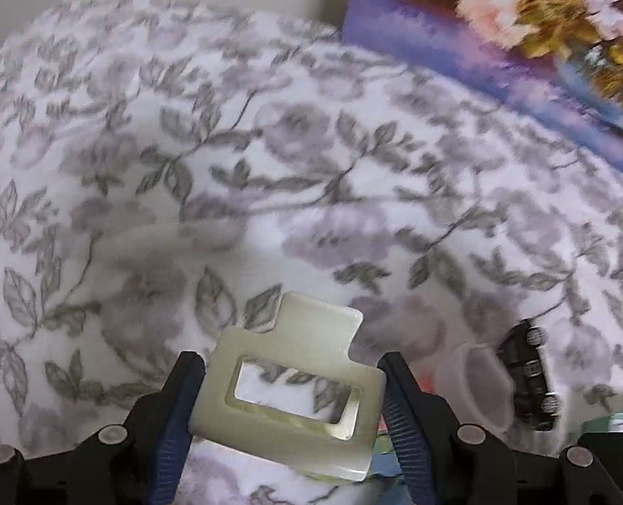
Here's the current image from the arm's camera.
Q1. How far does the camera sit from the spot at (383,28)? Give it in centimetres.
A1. 37.1 centimetres

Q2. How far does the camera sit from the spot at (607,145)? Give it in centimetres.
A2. 34.7 centimetres

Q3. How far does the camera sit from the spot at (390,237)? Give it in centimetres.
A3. 27.2 centimetres

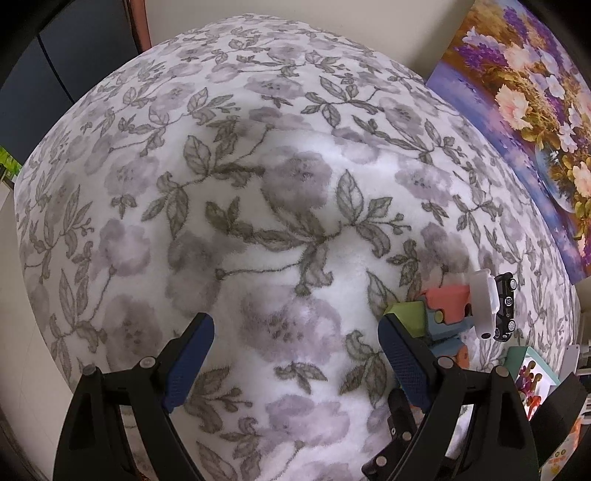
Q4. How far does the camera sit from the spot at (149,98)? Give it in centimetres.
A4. 20.6 centimetres

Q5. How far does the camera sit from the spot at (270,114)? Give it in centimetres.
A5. 20.7 centimetres

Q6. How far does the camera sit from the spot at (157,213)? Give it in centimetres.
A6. 16.7 centimetres

